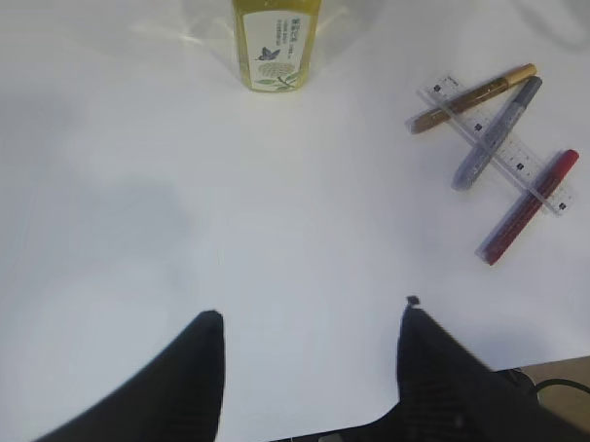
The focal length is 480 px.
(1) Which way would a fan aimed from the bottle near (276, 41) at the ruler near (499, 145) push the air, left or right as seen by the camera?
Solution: right
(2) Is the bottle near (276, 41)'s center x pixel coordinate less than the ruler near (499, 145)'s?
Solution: yes
